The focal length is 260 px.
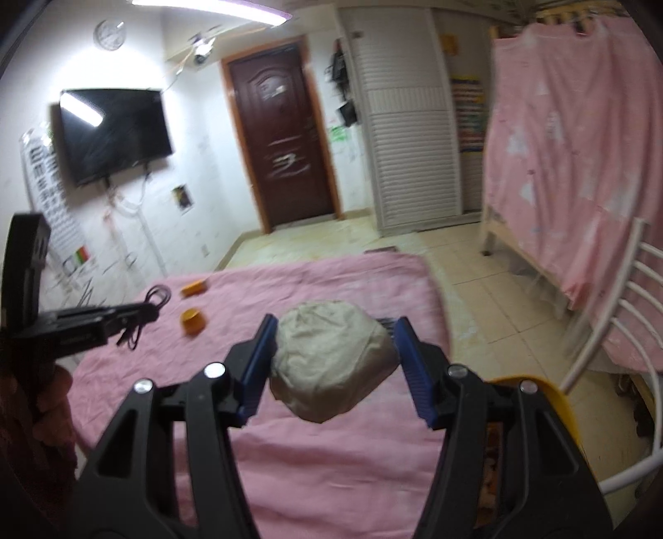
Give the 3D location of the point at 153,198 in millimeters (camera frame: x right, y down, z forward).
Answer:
(-1238, -430, 1376)

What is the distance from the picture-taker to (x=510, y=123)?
41.37 inches

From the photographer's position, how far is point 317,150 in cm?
250.6

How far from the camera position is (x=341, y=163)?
247.6 centimetres

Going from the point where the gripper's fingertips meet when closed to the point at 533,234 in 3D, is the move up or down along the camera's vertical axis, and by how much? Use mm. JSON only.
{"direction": "up", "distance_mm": 178}

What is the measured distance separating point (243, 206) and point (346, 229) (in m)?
1.185

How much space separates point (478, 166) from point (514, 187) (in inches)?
36.69

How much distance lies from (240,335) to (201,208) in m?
2.103

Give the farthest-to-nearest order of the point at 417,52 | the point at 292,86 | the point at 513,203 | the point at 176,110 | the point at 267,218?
the point at 267,218 > the point at 292,86 > the point at 176,110 > the point at 417,52 > the point at 513,203

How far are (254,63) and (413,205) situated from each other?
221.4cm

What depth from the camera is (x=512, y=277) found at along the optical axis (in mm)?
1359

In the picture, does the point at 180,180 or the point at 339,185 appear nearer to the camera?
the point at 180,180

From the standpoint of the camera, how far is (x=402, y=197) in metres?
2.040

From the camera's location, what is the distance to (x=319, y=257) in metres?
2.108

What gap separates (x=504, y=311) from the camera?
1.154 meters

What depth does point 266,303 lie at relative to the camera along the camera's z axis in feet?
1.144

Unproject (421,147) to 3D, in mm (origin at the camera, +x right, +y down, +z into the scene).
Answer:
(685, -913, 1826)

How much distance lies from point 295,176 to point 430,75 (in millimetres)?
1704

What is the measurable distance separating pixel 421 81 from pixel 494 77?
0.637 m

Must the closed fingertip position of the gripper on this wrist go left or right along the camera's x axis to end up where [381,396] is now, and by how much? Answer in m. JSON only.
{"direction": "right", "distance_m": 0.039}

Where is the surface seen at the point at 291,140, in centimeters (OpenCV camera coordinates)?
(-46.5, -126.9, 244.6)

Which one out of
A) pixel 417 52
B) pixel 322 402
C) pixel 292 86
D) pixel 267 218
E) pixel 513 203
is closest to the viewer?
pixel 322 402

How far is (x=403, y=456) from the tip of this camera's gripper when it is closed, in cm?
11.8

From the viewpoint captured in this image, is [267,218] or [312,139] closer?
[312,139]

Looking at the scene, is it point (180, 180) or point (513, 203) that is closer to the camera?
point (513, 203)

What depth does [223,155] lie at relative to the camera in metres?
2.361

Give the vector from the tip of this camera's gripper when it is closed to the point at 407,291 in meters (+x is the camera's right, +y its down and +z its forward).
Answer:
(0.091, 0.002, 0.186)
